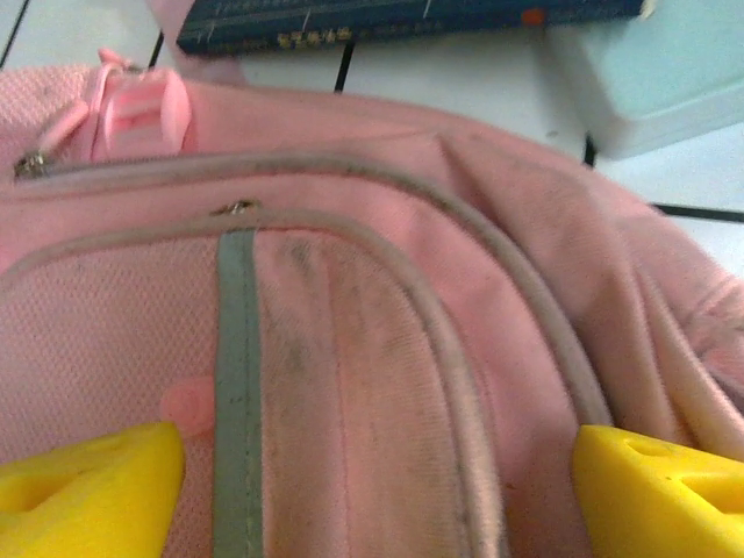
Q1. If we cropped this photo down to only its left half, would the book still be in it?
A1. yes

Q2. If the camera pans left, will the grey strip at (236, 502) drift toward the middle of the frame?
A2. yes

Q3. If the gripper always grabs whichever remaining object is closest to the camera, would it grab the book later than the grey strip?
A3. yes

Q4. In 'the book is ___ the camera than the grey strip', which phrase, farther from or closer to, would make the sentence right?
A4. farther from

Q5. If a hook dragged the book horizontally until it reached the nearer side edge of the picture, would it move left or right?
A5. left

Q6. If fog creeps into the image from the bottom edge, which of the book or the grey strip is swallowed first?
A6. the grey strip

